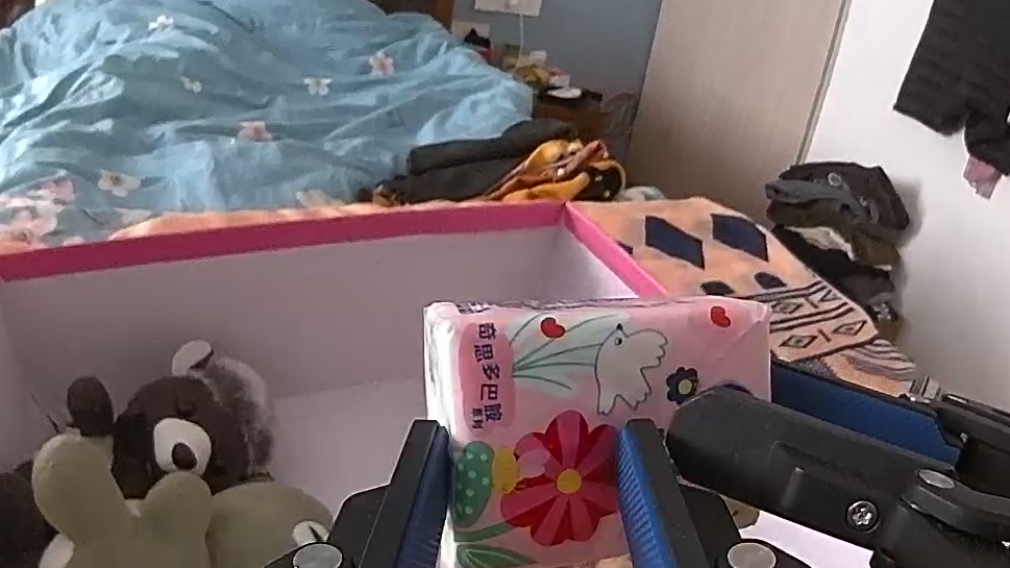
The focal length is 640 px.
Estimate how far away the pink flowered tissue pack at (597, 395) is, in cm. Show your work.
Actual size ≈ 5.2 cm
Edge pixels: (595, 300), (601, 559)
Size in the image = √((601 - 595)² + (559 - 300)²) = 259 px
Distance = focal length · actual size / size in the image = 640 · 5.2 / 259 = 12.8 cm
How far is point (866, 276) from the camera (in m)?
1.448
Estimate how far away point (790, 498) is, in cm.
9.5
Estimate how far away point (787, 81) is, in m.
1.791
